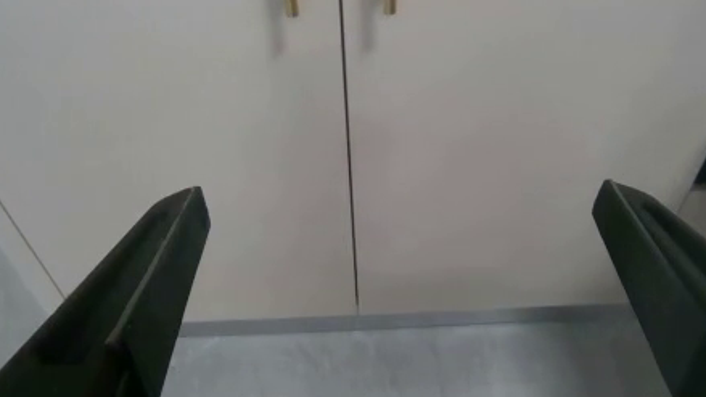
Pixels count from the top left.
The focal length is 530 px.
**Please tell me the depth of point (697, 5) as seen from the camera. (Unit: centimetres)**
46

**How far off is point (238, 126) from whoever took this picture in centimetres?**
53

**checking depth order, point (484, 155) or point (324, 4) nearer the camera?**
point (324, 4)

**Does point (677, 77) fall at a range of less than 80 cm from the camera? (yes/no)**
Yes.

**Kindly provide the distance between point (634, 34) and point (324, 4). (Unit: centimetres)**
29

**What distance is point (634, 34) from the camera at in centimetres?**
48

**What's the camera's distance to point (406, 129) in centimetres?**
54

